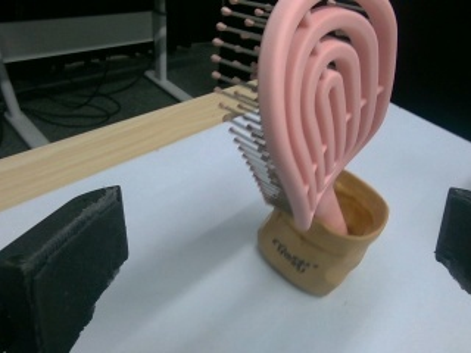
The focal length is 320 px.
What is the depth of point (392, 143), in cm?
45.9
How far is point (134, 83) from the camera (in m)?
1.799
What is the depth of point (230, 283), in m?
0.251
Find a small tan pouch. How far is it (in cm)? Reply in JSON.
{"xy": [324, 249], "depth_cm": 21.7}
